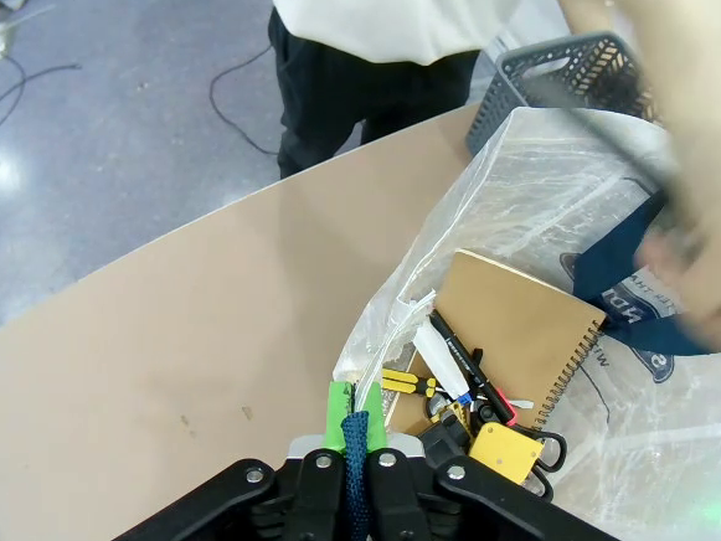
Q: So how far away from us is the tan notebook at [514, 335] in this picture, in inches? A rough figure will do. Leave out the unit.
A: 13
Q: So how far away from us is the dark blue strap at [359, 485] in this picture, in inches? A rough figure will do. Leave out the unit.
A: 4
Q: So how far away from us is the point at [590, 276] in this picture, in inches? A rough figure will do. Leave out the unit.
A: 12
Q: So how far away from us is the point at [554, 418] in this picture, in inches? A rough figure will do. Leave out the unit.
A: 14
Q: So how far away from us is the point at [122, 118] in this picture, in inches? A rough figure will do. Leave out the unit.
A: 55
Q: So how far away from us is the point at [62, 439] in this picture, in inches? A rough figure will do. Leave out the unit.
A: 14
